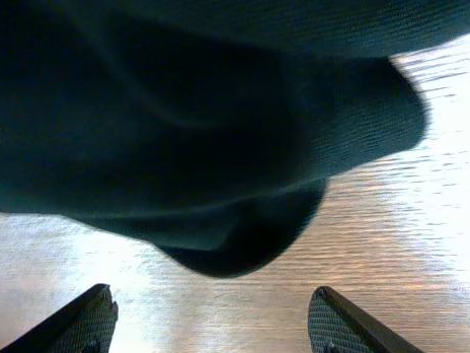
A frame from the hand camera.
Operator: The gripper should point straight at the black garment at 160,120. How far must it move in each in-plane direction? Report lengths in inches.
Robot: left: 0.6; up: 1.8
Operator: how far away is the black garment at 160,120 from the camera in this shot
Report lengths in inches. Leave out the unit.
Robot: 3.9
